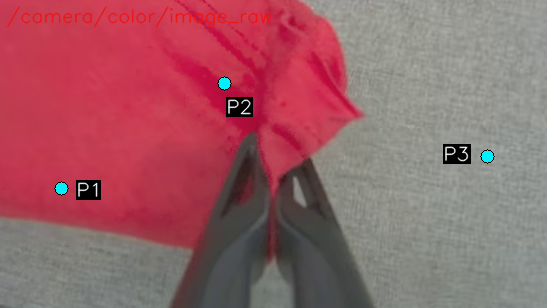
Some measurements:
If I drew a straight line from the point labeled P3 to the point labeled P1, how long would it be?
Roughly 15.9 cm.
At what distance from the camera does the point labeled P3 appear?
Roughly 18.1 cm.
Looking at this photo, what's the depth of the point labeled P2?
Roughly 16.2 cm.
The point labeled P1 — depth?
Roughly 15.9 cm.
